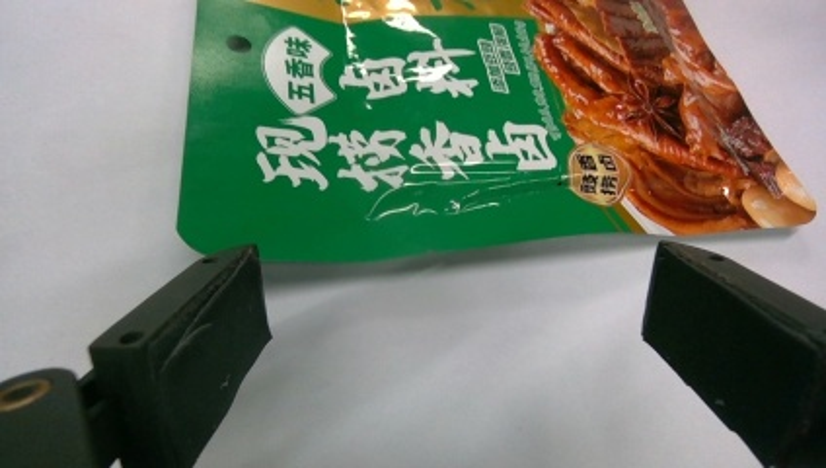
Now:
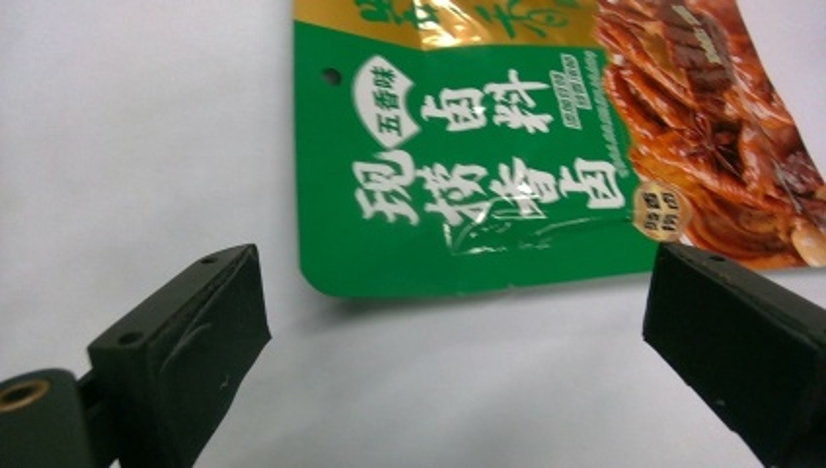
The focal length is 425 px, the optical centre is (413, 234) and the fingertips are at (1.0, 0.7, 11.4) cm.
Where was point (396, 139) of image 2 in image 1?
[308, 106]
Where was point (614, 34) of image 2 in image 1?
[546, 5]
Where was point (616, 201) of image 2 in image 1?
[547, 163]
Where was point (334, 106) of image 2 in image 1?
[239, 72]
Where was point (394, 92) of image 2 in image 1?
[309, 61]
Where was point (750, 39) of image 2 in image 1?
[689, 13]
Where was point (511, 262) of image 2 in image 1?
[432, 226]
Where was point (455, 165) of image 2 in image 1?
[373, 132]
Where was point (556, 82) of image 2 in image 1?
[483, 50]
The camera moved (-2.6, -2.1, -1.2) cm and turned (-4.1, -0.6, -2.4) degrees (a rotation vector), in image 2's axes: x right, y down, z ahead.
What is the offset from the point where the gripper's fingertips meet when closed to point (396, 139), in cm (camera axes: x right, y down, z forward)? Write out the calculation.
Same point in image 1: (308, 106)
Lens distortion: small
With the camera's turn undone = (308, 106) rotated by (4.1, 0.6, 2.4) degrees = (316, 68)
Disparity in x = 316 - 396 = -80 px
Pixels from centre = 316 - 413 = -97 px
Depth = (focal length * move right - pixels from centre * move ahead) / disparity = (425 * (-2.6) - (-97) * (-1.2)) / (-80) = (-1105 - 116.4) / (-80) = -1221.4 / (-80) = 15.3 cm
Right of the camera = (x - centre x) * depth / focal length = (396 - 413) * 15.3 / 425 = -0.6 cm
Down from the camera = (y - centre y) * depth / focal length = (139 - 234) * 15.3 / 425 = -3.4 cm
From the fingertips = (right, down, depth) - fingertips = (-0.6, -3.4, 15.3) - (1.0, 0.7, 11.4) = (-1.6, -4.1, 3.9) cm
Is that point where the fingertips would close? no
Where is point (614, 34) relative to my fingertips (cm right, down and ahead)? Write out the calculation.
Same point in image 1: (546, 5)
Lens distortion: small
With the camera's turn undone = (546, 5) rotated by (4.1, 0.6, 2.4) degrees = (567, -31)
Disparity in y = -31 - 34 = -65 px
Pixels from centre = -31 - 234 = -265 px
Depth = (focal length * move down - pixels from centre * move ahead) / disparity = (425 * (-2.1) - (-265) * (-1.2)) / (-65) = (-892.5 - 318) / (-65) = -1210.5 / (-65) = 18.6 cm
Right of the camera: about 8.9 cm
Down from the camera: about -8.9 cm
From the fingertips = (right, down, depth) - fingertips = (8.9, -8.9, 18.6) - (1.0, 0.7, 11.4) = (7.9, -9.6, 7.2) cm
Is that point where the fingertips would close? no
